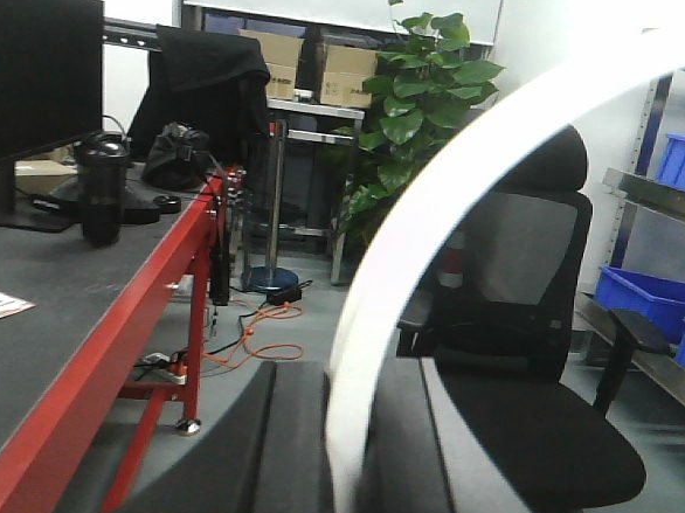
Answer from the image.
Q: For the log: distance between the point at (x=78, y=243) and the boxes at (x=350, y=74)?
1) 654 centimetres
2) 267 centimetres
3) 171 centimetres
4) 418 centimetres
A: 2
Q: For the log: distance between the point at (x=647, y=59) and the point at (x=580, y=203)?
1) 271 centimetres
2) 84 centimetres
3) 183 centimetres
4) 124 centimetres
A: 3
Q: For the log: distance between the white curved pipe at (x=367, y=296) and the point at (x=0, y=29)?
1) 180 centimetres
2) 296 centimetres
3) 110 centimetres
A: 3
Q: For the log: distance between the point at (x=116, y=269) and the point at (x=553, y=186)?
1) 134 centimetres
2) 238 centimetres
A: 1
Q: Seen from the camera, which is farther off, the boxes at (x=350, y=74) or the white curved pipe at (x=367, y=296)?
1) the boxes
2) the white curved pipe
A: 1
Q: The point at (x=538, y=402) vs the point at (x=78, y=243): is the first one nearer the camera?
1) No
2) Yes
A: 1
Q: From the camera, how far is the point at (x=647, y=59)?
1) 14 centimetres
2) 8 centimetres
A: 2
Q: Estimate depth: the point at (x=116, y=269).
1) 162 centimetres
2) 93 centimetres
A: 2
